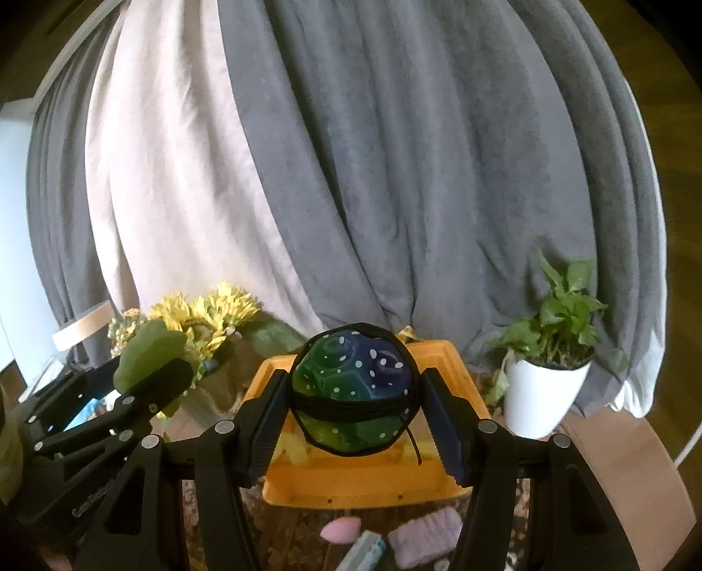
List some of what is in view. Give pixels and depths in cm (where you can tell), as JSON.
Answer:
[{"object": "orange bin", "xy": [364, 484], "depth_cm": 27.6}, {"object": "potted plant", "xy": [549, 365], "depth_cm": 27.3}, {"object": "teal tube", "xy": [364, 548]}, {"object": "black net", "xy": [354, 390]}, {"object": "pink egg-shaped sponge", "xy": [339, 529], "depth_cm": 23.5}]

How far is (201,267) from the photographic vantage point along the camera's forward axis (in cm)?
46.6

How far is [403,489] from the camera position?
284 mm

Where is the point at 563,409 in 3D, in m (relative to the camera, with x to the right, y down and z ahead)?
(0.311, 0.162, 0.295)

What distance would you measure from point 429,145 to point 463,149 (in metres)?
0.066

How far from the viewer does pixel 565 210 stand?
284 mm

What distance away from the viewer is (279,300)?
0.476m

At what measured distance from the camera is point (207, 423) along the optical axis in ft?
1.238

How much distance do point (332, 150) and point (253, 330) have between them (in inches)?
12.18

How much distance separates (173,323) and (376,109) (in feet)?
1.402

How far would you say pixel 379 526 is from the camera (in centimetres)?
25.6

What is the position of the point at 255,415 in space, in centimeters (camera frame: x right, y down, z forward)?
(-3.2, 3.7, 7.7)

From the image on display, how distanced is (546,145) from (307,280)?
479 millimetres

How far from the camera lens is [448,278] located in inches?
14.99

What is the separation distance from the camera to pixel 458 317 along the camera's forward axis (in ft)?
1.369

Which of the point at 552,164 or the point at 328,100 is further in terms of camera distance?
the point at 328,100

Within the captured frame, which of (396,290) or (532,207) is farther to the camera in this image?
(396,290)

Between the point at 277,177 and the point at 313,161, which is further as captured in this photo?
the point at 277,177
